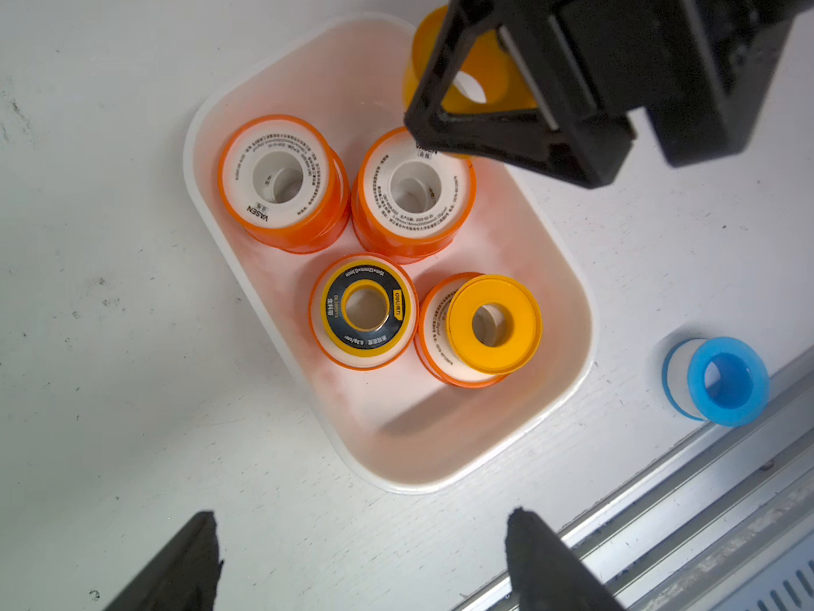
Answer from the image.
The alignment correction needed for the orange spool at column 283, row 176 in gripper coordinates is 0.060 metres to the left and 0.046 metres up.
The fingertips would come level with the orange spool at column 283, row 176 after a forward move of 0.196 metres.
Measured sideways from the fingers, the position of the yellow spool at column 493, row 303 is 0.071 metres to the right.
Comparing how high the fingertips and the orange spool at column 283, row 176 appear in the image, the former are lower.
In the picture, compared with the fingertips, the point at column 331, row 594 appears lower.
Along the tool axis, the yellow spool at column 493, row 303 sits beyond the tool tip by 0.153 metres.
